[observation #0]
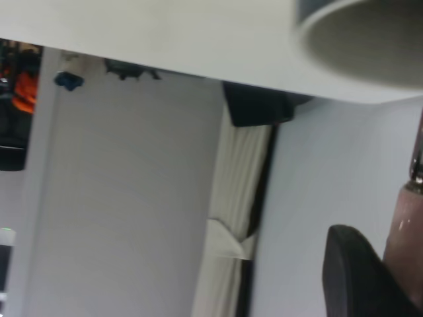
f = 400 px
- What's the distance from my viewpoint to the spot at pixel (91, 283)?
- 1.21 m.
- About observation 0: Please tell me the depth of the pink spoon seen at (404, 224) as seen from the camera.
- 0.11 m.
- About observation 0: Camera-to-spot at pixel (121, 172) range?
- 1.24 m.
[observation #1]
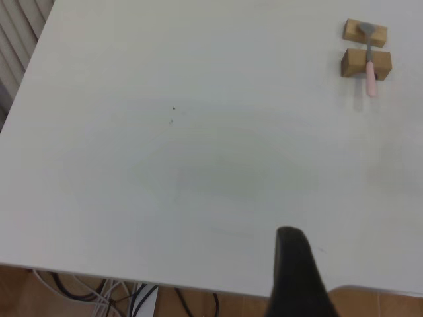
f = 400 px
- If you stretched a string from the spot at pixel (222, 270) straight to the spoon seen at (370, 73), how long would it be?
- 0.33 m.
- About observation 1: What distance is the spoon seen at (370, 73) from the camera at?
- 0.55 m.
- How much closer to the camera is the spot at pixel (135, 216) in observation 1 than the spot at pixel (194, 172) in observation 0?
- 0.79 m.
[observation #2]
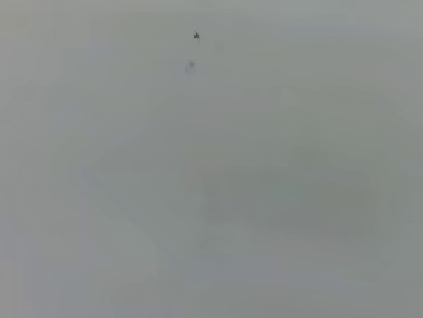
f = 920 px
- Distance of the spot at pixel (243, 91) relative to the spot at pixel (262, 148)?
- 0.04 m.
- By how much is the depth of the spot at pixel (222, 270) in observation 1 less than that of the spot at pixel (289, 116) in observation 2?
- 0.07 m.
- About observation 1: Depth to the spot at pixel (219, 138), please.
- 0.54 m.
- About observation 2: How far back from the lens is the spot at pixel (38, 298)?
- 0.49 m.
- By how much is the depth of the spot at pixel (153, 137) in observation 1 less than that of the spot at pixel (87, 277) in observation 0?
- 0.67 m.
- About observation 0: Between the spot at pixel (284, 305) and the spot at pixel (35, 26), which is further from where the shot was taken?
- The spot at pixel (284, 305).
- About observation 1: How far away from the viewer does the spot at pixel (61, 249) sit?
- 0.47 m.
